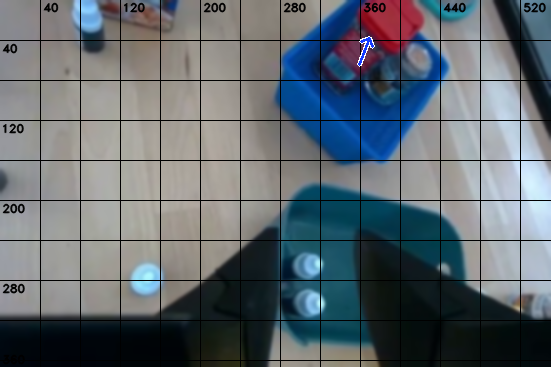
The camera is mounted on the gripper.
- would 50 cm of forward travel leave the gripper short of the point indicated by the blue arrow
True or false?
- false
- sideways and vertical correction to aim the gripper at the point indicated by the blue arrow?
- 5.6 cm right, 6.6 cm up
